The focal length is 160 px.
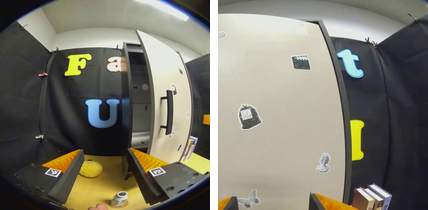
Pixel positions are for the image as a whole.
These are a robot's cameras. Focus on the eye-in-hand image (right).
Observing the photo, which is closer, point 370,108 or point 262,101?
point 262,101

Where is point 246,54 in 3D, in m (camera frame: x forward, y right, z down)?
(0.282, -0.152, -0.131)

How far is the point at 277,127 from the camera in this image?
0.938 feet

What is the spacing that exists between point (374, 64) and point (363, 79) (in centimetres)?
21.0

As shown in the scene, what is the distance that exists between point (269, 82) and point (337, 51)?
902 millimetres

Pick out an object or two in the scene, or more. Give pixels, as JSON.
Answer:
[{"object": "door", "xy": [267, 144]}]

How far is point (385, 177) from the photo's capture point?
0.989 metres

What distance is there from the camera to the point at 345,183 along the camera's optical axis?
34.6cm

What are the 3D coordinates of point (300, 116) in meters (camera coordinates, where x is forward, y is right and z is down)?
(0.316, -0.046, 0.026)

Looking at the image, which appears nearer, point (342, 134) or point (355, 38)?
point (342, 134)

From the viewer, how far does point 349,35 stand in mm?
1187

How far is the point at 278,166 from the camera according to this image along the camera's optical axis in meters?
0.270

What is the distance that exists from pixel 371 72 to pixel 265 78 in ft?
3.193

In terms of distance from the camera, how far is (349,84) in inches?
40.59

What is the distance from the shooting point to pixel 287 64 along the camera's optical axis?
1.068 feet

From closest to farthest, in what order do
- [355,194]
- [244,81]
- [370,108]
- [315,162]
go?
[244,81]
[315,162]
[355,194]
[370,108]

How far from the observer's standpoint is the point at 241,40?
0.928 feet

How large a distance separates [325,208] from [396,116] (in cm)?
105.6
